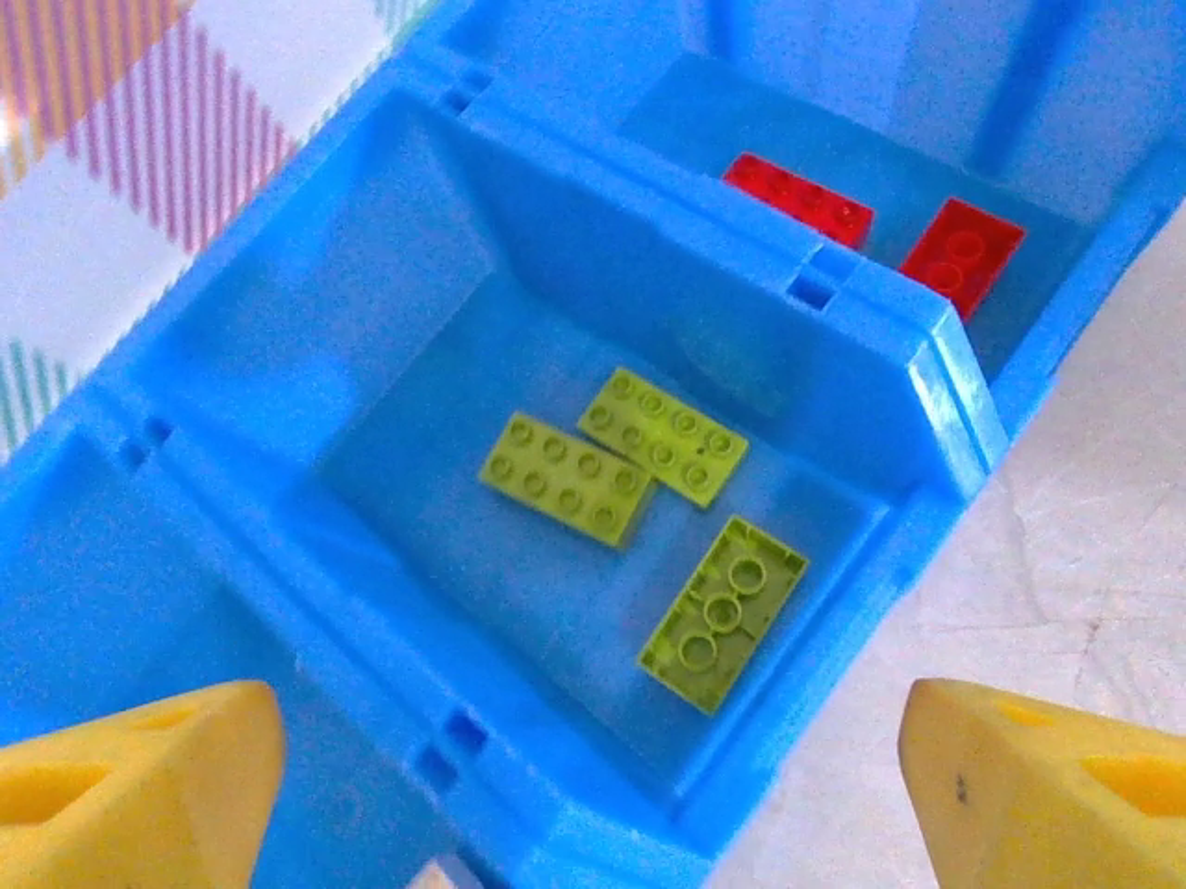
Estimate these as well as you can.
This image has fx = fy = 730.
Query: How far does the lime green lego near <697, 652> extend at its longest?
Result: 63 millimeters
Query: What does the green brick near <549, 471> measure across?
Result: 32 millimeters
Query: how long the green brick near <549, 471> is?
Result: 66 millimeters
Query: Teleop here, how wide is the lime green lego near <697, 652> so I can set the jaws?
Result: 31 millimeters
